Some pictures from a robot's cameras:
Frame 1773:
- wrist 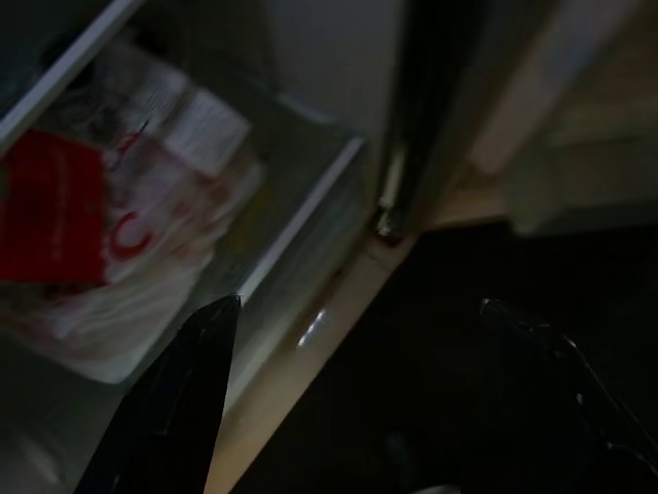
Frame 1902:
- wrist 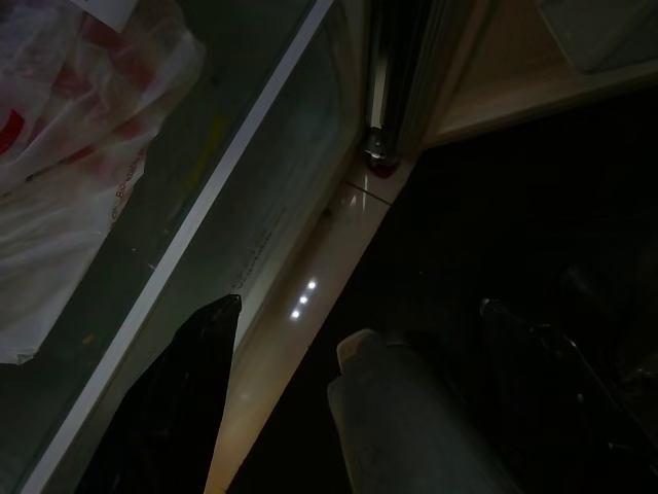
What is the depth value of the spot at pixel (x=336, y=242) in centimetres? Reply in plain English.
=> Close to 62.3 cm.
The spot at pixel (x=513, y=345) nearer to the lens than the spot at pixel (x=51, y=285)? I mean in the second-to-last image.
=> yes
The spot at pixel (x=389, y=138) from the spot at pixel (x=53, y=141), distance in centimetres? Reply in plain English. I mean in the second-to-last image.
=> ~29.1 cm
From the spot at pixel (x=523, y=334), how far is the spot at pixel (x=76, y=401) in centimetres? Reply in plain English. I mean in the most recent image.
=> I get 28.8 cm.
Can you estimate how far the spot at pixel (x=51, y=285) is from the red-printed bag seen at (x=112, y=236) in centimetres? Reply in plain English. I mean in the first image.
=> 6.4 cm or so.
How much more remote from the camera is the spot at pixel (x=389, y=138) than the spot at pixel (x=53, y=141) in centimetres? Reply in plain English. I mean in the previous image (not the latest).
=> 14.4 cm.
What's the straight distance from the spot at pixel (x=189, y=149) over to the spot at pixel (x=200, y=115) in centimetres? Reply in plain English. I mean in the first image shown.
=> Straight line: 3.0 cm.
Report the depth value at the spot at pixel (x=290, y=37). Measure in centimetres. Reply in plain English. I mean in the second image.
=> Its depth is about 31.7 cm.
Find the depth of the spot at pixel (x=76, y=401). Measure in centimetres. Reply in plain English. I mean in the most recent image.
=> 27.0 cm from the camera.
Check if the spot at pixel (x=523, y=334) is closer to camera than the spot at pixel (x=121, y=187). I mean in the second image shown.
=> yes
